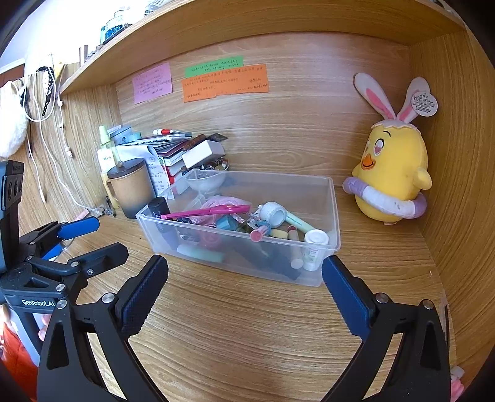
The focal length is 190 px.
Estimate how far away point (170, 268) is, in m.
0.26
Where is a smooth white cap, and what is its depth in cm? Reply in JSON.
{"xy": [272, 212], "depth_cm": 28.5}
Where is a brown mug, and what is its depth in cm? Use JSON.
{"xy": [129, 185], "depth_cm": 33.2}
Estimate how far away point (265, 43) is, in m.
0.28
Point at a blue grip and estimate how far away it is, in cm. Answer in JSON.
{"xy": [356, 314], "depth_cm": 5.8}
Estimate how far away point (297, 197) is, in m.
0.32
